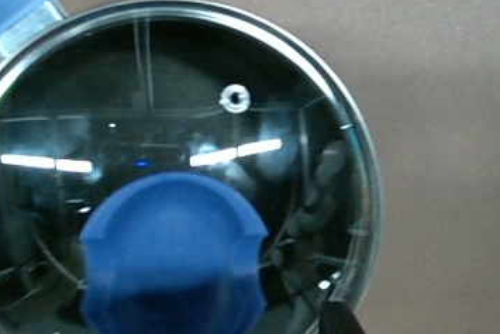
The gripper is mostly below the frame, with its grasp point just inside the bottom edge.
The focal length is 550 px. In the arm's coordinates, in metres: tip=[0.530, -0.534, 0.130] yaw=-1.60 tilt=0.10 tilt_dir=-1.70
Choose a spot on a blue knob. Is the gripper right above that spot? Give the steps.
Blue knob: at (175, 268)
Spot straight below the gripper: (158, 328)
Gap right in the picture ≈ 0.007 m
Gap up in the picture ≈ 0.017 m
Picture right, in the arm's axes = (cos(yaw), sin(yaw)) = (cos(-1.60), sin(-1.60)) = (-0.029, -1.000)
Picture up, in the arm's axes = (-sin(yaw), cos(yaw)) = (1.000, -0.029)
Move = gap right × picture right + gap up × picture up = 0.007 × (-0.029, -1.000) + 0.017 × (1.000, -0.029) = (0.017, -0.007) m
Goal = tip + move = (0.530, -0.534) + (0.017, -0.007) = (0.547, -0.541) m
Distance to move = √(0.017² + (-0.007)²) = 0.018 m
Lined up (within 0.02 m)? 0.018 < 0.02, so yes
